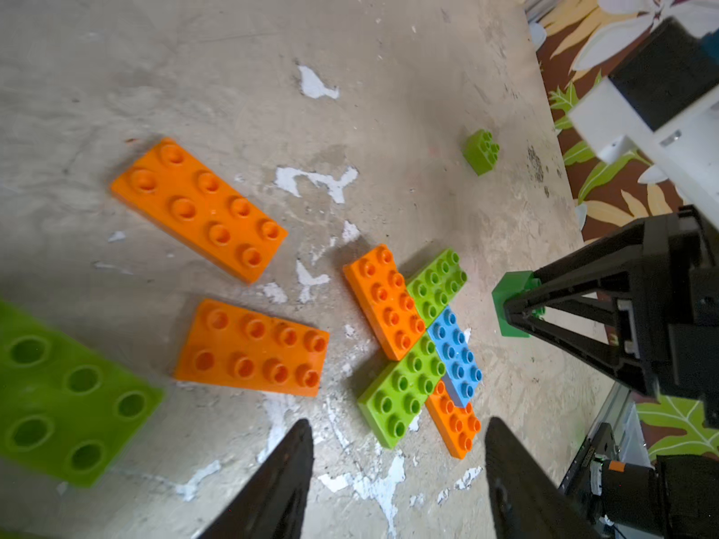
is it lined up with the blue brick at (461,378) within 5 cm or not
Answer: Nope
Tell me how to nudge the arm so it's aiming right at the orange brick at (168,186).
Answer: Left: 9.9 cm, up: 5.8 cm
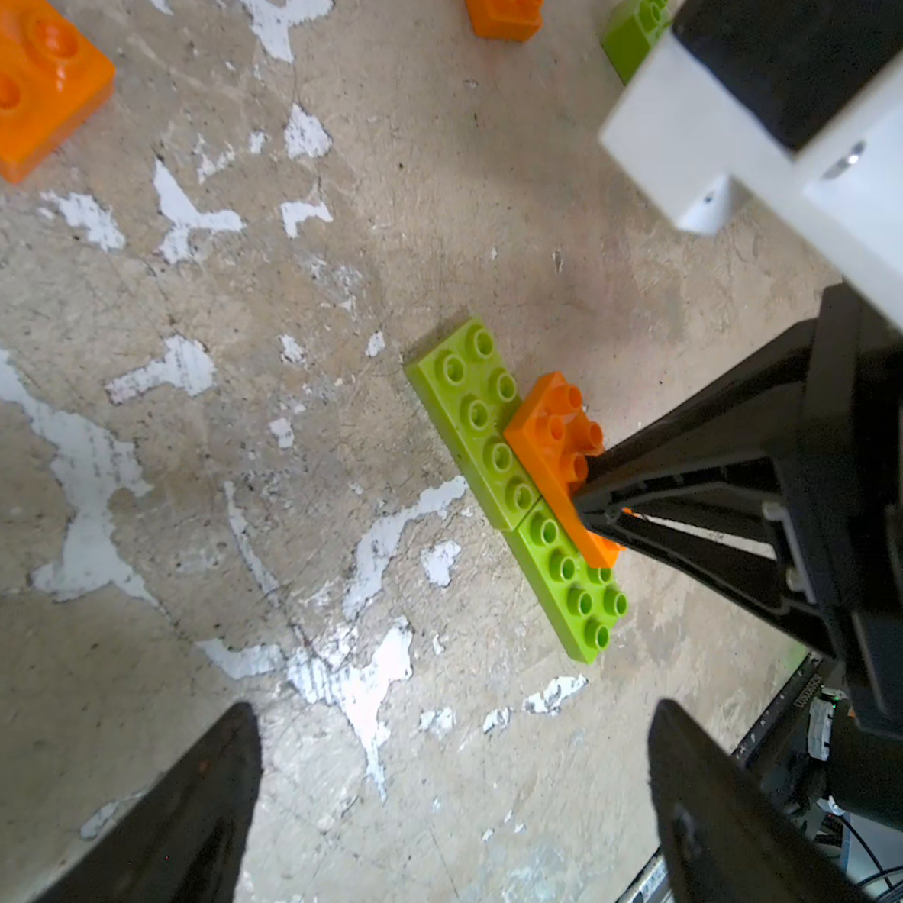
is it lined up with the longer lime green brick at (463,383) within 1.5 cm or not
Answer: Nope
